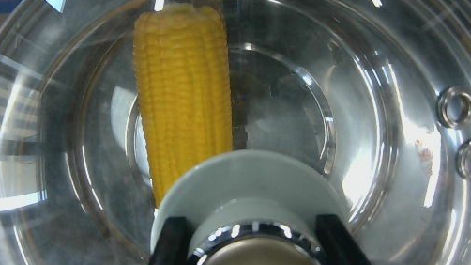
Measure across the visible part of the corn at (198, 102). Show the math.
True span: about 4.9 cm
Opposite edges: (139, 108), (231, 100)
Span in pixels = sqrt((231 - 139)^2 + (108 - 100)^2) = 92 px
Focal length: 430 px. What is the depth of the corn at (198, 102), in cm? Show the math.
Distance = focal length * true span / span in pixels = 430 * 4.9 / 92 = 22.9 cm
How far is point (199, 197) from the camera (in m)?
0.15
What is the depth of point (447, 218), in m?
0.21
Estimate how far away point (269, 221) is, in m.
0.13
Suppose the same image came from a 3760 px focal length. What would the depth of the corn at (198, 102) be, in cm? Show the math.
Distance = focal length * true span / span in pixels = 3760 * 4.9 / 92 = 200.3 cm
